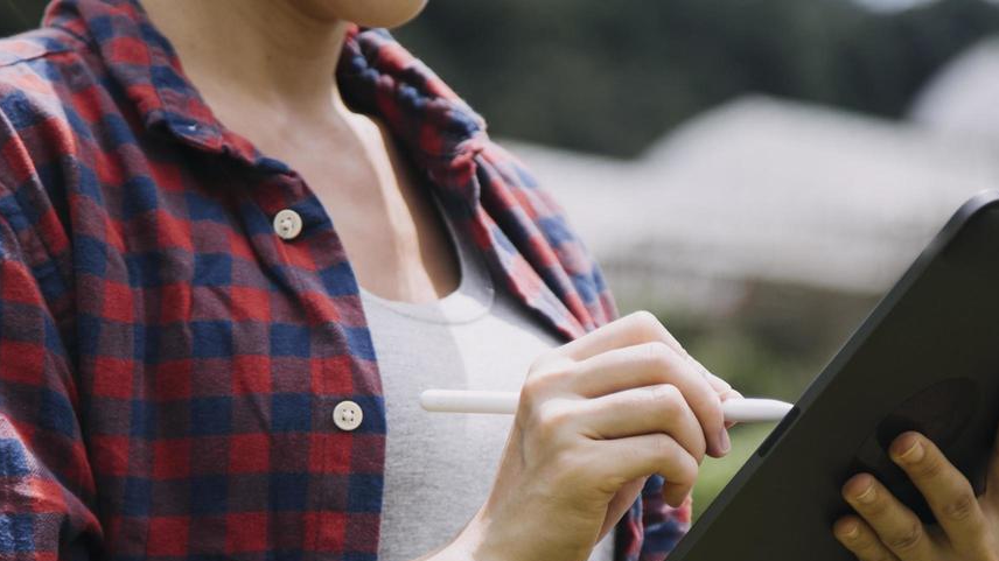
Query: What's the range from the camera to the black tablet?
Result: approximately 1.010 metres
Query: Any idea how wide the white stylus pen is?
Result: approximately 0.008 metres
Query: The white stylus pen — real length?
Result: approximately 0.147 metres
